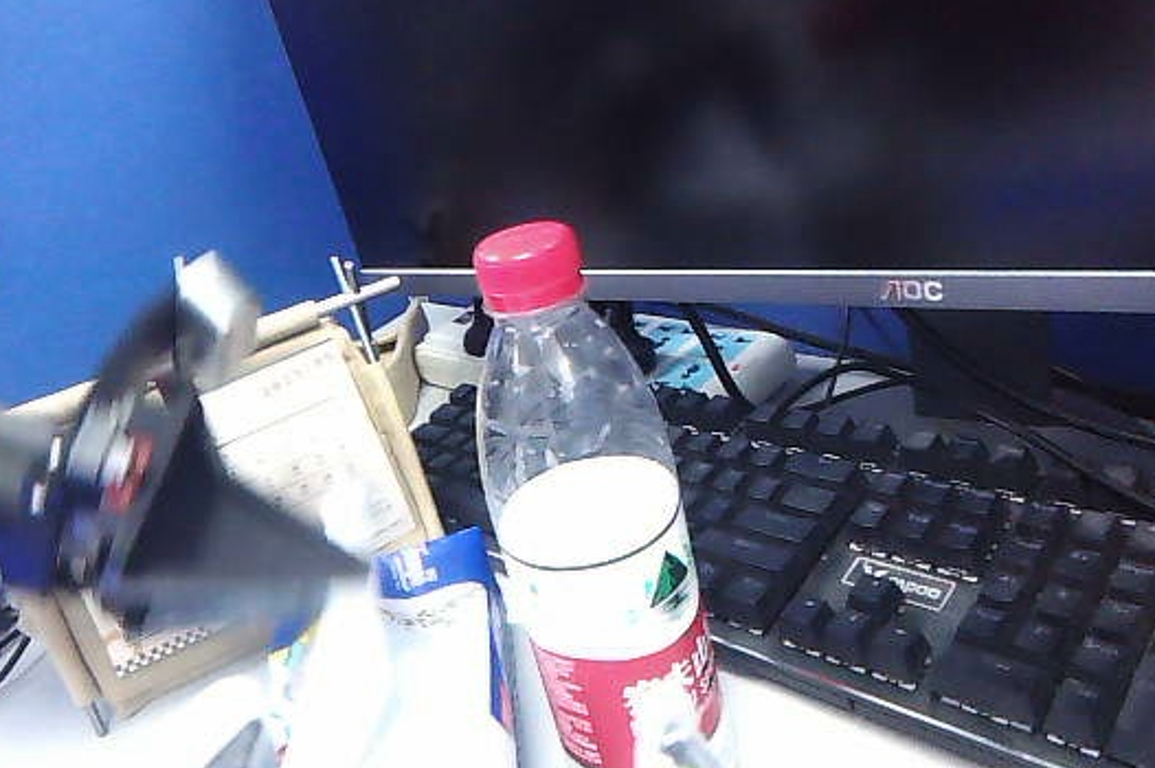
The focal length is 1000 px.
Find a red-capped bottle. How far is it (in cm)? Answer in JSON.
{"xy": [574, 446], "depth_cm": 30.4}
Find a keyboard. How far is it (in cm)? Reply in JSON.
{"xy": [940, 586], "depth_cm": 39.4}
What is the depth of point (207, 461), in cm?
33.4
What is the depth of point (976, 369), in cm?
45.3
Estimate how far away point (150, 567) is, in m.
0.323
